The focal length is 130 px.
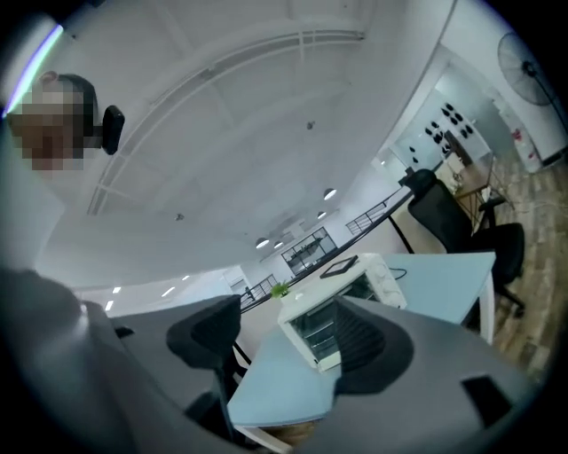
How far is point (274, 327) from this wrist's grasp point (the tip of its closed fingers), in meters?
1.141

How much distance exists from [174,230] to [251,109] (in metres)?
3.104

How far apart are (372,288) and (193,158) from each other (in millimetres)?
2988

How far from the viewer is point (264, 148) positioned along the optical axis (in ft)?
8.976

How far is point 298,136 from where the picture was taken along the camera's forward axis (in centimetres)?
287.1

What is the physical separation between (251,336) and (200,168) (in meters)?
2.879

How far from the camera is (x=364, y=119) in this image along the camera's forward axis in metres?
2.348

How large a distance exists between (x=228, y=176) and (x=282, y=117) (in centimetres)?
175.0

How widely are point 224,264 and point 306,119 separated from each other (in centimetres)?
460.9

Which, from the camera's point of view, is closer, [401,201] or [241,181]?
[401,201]

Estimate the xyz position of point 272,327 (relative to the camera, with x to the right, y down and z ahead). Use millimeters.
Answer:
(-108, 810, 964)

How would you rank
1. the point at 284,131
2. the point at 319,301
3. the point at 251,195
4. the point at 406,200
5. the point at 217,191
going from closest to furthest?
1. the point at 319,301
2. the point at 406,200
3. the point at 284,131
4. the point at 217,191
5. the point at 251,195

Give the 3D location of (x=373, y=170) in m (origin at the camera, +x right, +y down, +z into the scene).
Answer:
(2.878, -1.957, 3.764)

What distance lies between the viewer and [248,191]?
140.46 inches

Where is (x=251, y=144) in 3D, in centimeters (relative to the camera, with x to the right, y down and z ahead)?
(-71.5, -179.1, 247.3)

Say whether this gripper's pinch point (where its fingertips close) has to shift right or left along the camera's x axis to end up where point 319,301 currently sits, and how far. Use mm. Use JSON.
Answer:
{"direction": "right", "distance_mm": 117}

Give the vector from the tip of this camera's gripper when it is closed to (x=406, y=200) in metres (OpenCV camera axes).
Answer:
(1.129, -0.323, 0.875)

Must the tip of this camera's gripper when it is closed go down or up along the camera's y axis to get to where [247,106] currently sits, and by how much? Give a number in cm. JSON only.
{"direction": "up", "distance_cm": 217.0}

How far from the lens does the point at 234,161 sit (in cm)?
261.4

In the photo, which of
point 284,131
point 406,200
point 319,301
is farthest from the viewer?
point 284,131

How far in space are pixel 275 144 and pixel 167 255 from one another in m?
3.437

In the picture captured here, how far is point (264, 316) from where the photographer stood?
0.990m

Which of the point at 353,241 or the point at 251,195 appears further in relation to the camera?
the point at 251,195

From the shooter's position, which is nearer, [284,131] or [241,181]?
[284,131]

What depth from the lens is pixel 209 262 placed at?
3.433m

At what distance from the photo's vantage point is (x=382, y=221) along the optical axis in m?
1.006

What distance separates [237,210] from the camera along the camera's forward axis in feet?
13.025
